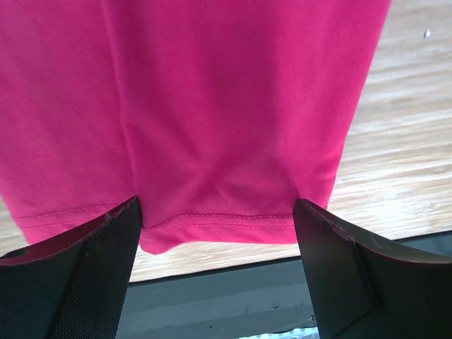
Estimate the straight-line distance from the gripper tips to the pink cloth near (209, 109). (Unit: centimetres) No need to be exact. Reply in plain English.
=> approx 5 cm
